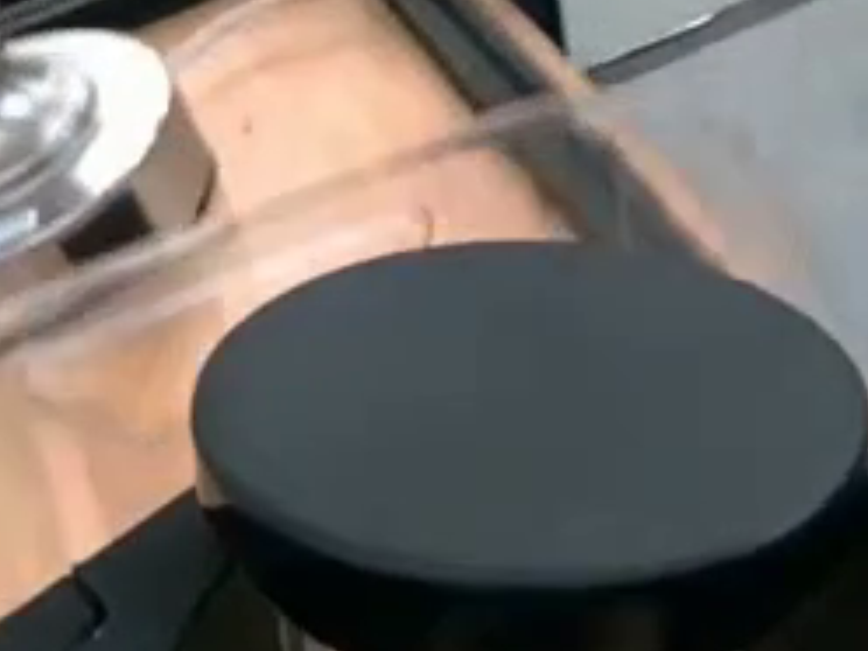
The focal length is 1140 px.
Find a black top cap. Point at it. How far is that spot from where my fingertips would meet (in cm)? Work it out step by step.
Where the fingertips would meet: pixel (524, 485), depth ≈ 10.9 cm
Black top cap: pixel (533, 432), depth ≈ 8.0 cm
Ahead = object depth - fingertip depth = 8.0 - 10.9 = -2.9 cm
Right of the fingertips ≈ -0.2 cm
Down from the fingertips ≈ -0.9 cm
Total distance = sqrt(ahead^2 + right^2 + down^2) = sqrt((-2.9)^2 + (-0.2)^2 + (-0.9)^2) = 3.0 cm
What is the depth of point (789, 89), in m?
1.678
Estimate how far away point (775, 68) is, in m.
1.718
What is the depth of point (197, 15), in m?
0.454
